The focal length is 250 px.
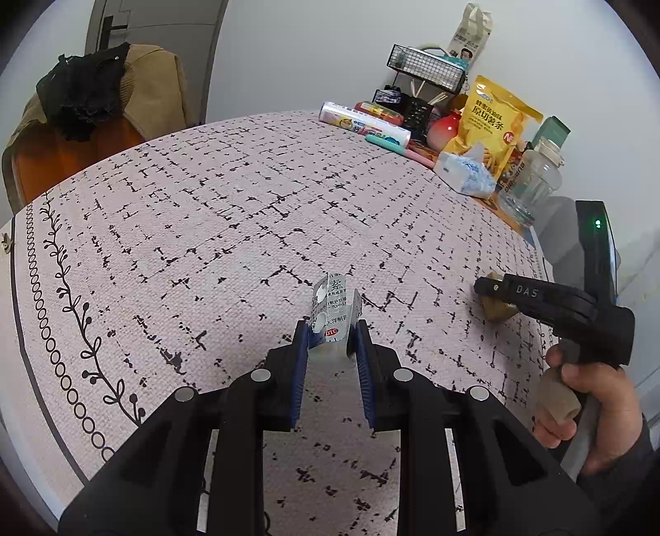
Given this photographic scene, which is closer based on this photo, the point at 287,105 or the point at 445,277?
the point at 445,277

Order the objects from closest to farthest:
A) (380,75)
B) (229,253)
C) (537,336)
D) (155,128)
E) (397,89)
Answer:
(229,253) → (537,336) → (155,128) → (397,89) → (380,75)

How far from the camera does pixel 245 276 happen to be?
0.178m

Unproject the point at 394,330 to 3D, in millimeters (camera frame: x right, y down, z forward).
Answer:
(49, 50, 184)

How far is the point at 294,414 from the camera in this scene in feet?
0.211

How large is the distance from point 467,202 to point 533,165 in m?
0.226

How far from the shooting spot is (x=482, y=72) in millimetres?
587

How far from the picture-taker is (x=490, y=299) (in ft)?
0.724

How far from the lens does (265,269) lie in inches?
7.38

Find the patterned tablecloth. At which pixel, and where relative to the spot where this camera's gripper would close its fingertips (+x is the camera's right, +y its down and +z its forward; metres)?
(206,230), offset (-0.104, -0.063, 0.066)

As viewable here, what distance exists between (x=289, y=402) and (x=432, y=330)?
0.161 meters

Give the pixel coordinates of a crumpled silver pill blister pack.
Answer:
(330, 300)

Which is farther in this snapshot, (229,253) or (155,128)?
(155,128)

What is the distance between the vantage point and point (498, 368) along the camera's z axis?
7.23 inches

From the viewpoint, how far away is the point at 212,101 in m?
1.320

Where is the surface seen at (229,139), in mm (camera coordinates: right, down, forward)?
(-148, -185, 324)

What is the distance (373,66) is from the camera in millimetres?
787

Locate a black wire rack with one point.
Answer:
[425,68]

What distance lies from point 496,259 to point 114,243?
0.456 m

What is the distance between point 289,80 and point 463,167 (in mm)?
1032
